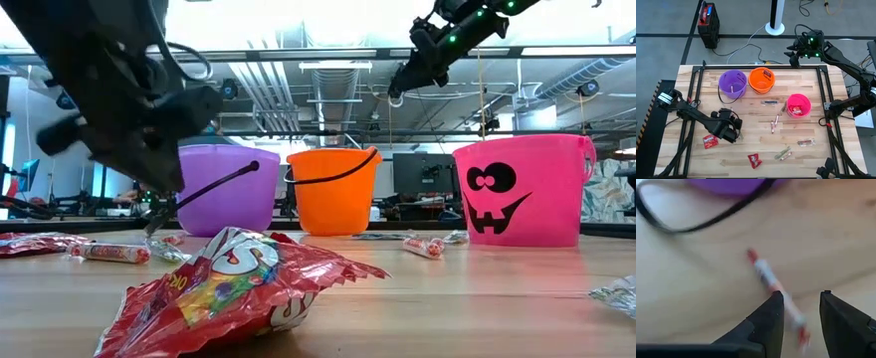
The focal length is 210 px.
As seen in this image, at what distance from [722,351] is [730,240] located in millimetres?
163

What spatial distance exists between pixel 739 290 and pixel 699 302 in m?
0.032

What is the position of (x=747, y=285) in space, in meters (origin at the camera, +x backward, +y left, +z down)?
(-0.177, 0.006, 0.014)

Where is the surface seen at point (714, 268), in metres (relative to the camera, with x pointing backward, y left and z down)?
(-0.184, 0.035, 0.000)

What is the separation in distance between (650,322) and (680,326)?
0.076ft

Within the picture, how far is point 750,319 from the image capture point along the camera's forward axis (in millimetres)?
76

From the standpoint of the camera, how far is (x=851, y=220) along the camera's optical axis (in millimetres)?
196

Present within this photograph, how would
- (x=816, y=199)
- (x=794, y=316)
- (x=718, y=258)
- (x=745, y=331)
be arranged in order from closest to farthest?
1. (x=745, y=331)
2. (x=794, y=316)
3. (x=718, y=258)
4. (x=816, y=199)

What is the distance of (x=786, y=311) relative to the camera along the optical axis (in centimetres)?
16.6

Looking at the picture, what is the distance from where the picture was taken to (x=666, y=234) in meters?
0.201

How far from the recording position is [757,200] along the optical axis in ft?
0.691

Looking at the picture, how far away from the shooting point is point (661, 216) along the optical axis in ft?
0.685

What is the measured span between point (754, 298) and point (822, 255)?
7.2cm

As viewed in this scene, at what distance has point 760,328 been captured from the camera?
0.068 m

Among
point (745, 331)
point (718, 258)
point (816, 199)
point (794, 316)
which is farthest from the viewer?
point (816, 199)

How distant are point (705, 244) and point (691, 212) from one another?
0.039 meters

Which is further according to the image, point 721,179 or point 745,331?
point 721,179

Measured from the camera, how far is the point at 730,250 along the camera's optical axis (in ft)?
0.623

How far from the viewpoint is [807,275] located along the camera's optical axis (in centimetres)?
17.6

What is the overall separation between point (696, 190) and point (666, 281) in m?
0.099

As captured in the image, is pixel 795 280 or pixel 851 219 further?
pixel 851 219

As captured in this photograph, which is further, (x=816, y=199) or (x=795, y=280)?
(x=816, y=199)

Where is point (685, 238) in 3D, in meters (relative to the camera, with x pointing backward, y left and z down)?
(-0.198, 0.062, -0.027)
